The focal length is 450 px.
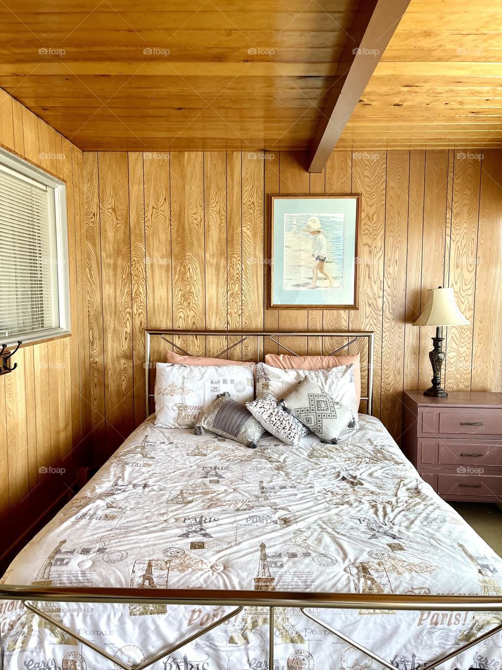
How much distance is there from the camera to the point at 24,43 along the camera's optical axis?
1911 mm

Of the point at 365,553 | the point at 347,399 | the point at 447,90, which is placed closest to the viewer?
the point at 365,553

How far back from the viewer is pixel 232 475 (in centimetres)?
218

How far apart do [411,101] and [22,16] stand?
1918 millimetres

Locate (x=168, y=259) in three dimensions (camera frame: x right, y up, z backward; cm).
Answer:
(-62, 56, -340)

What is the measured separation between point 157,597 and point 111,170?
304 cm

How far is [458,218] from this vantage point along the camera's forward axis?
3.31m

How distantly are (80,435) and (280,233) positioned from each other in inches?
83.2

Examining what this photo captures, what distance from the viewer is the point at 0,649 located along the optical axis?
1.29m

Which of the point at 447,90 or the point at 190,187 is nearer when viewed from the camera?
the point at 447,90

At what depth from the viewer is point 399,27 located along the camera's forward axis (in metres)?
1.81

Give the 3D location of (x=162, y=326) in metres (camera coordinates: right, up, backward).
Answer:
(-0.68, 0.07, -3.44)

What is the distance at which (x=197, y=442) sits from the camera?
2.65 meters

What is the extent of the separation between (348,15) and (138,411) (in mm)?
2818

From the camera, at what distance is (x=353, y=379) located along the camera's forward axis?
307cm

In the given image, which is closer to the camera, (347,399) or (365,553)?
(365,553)

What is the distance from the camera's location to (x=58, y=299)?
3068mm

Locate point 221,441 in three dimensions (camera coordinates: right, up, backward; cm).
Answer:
(-17, -63, -267)

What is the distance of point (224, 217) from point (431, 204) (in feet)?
4.98

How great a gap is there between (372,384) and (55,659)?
8.45ft

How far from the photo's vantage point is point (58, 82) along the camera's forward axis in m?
2.25

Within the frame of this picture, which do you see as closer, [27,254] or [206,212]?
[27,254]

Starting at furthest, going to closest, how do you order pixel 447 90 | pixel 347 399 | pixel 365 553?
pixel 347 399
pixel 447 90
pixel 365 553
